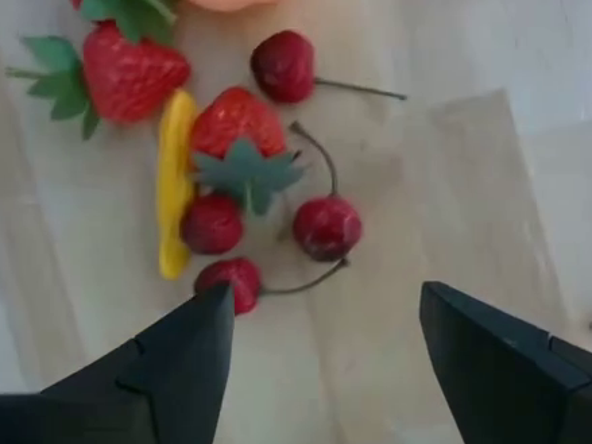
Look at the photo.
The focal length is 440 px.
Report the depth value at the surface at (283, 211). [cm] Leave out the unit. 16.3
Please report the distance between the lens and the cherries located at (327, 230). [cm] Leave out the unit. 14.8
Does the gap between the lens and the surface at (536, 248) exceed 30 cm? Nope
